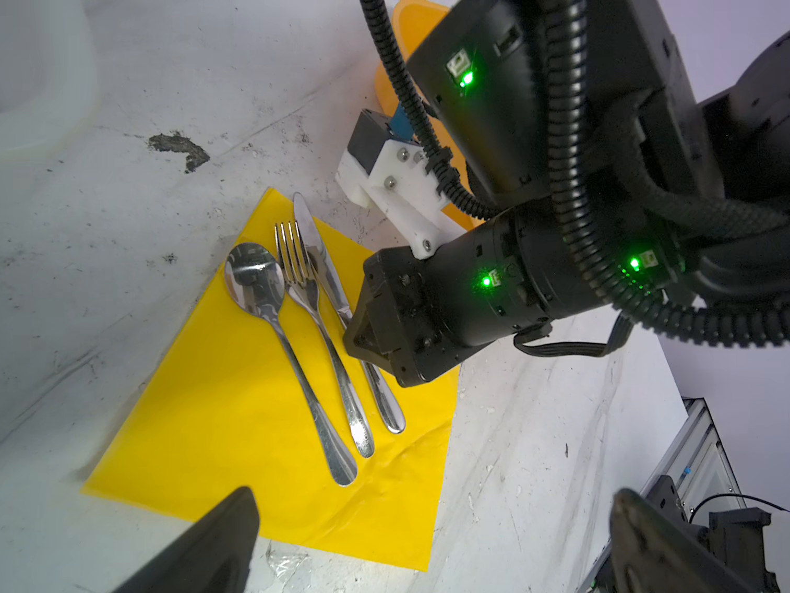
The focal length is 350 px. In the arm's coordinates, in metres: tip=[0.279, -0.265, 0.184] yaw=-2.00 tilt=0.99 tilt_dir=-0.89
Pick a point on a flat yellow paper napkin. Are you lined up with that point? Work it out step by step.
Flat yellow paper napkin: at (229, 413)
Where the gripper would land, going straight down: (286, 484)
Gap right in the image: about -0.039 m
Gap up in the image: about 0.037 m
Image right, in the arm's axes = (cos(yaw), sin(yaw)) = (cos(-2.00), sin(-2.00)) = (-0.416, -0.909)
Image up, in the arm's axes = (-sin(yaw), cos(yaw)) = (0.909, -0.416)
Move = gap right * image right + gap up * image up = -0.039 * (-0.416, -0.909) + 0.037 * (0.909, -0.416) = (0.050, 0.020) m
New position = tip + move = (0.279, -0.265) + (0.050, 0.020) = (0.329, -0.245) m
Length of the move = sqrt(0.050^2 + 0.020^2) = 0.054 m
Lined up (within 0.02 m)? 0.054 >= 0.02, so no
